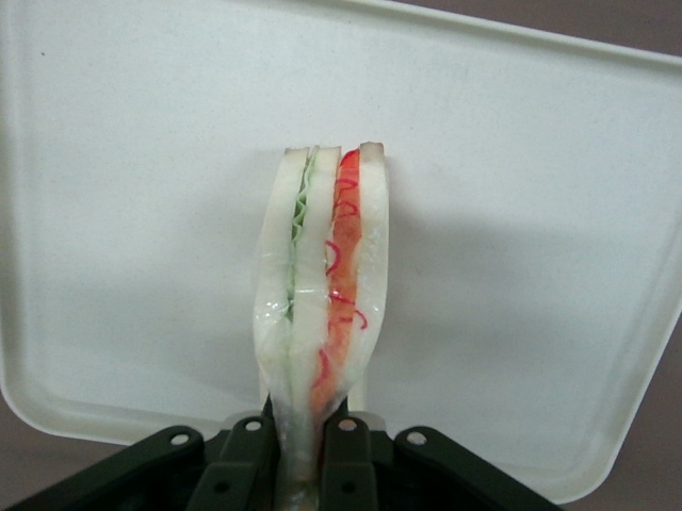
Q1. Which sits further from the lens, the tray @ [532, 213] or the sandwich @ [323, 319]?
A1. The tray.

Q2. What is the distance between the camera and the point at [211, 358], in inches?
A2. 9.9 in.

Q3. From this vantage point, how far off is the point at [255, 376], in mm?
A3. 254 mm.

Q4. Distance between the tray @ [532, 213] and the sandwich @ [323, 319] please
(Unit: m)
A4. 0.150 m.

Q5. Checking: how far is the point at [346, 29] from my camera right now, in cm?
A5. 19.9 cm.

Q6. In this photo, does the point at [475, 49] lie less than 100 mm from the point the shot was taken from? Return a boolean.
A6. False

